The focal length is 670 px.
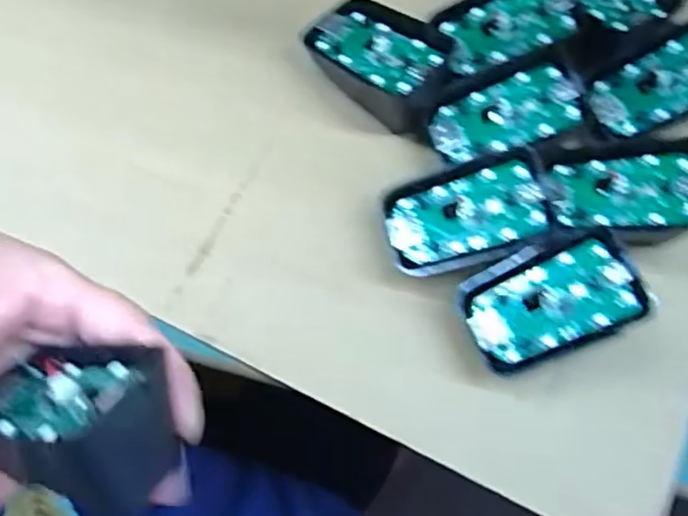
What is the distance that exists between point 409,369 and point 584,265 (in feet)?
0.28

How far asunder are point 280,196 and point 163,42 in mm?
104

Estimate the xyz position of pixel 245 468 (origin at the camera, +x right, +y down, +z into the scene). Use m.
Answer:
(-0.069, 0.147, 0.467)

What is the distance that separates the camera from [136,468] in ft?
0.61

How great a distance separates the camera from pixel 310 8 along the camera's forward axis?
352 mm

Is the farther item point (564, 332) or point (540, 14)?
point (540, 14)

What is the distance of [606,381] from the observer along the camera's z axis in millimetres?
292

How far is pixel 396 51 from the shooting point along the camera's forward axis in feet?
1.03

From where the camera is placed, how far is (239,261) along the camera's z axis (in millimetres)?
306

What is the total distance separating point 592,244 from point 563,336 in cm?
4.0

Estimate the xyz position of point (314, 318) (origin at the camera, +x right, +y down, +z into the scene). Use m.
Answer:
(-0.013, 0.027, 0.299)

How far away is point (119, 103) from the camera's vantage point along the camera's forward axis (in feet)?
1.07

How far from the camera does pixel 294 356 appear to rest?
292mm

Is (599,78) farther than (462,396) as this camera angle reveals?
Yes

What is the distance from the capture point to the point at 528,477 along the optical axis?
0.28 metres

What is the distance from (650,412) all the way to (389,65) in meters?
0.19

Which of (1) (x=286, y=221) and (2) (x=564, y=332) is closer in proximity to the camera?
(2) (x=564, y=332)

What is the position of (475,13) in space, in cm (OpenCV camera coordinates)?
(6.5, -12.1, 32.8)

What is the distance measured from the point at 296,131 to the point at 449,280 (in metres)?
0.11

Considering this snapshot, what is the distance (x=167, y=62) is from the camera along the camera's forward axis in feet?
1.10

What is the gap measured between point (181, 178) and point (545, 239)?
0.17 metres
